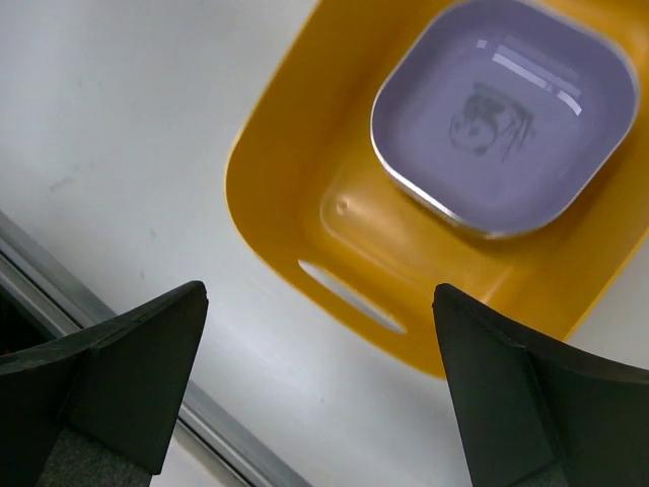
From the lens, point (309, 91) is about 27 centimeters away.
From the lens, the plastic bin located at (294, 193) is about 32 centimeters away.
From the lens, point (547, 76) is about 27 centimeters away.
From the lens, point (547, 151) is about 27 centimeters away.
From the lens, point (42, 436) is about 7 centimeters away.
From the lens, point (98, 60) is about 41 centimeters away.
